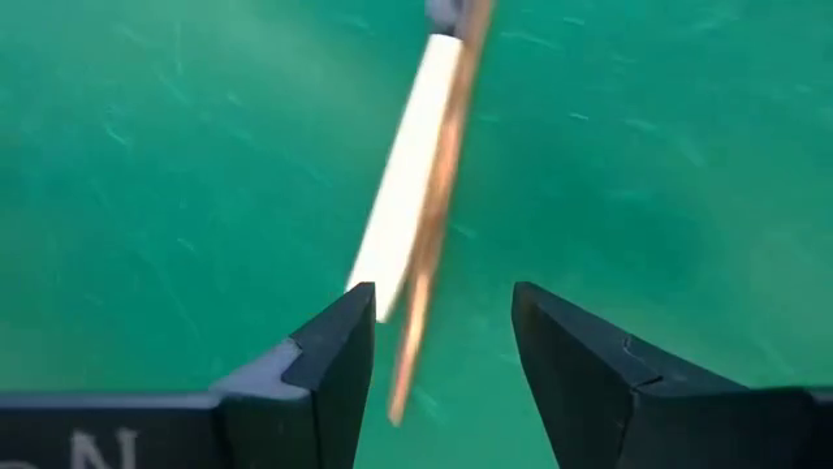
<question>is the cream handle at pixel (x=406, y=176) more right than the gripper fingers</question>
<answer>no</answer>
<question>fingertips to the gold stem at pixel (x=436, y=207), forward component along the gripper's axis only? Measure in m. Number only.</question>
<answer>0.07</answer>
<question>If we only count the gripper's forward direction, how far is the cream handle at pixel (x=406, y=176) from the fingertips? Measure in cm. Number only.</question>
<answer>7</answer>
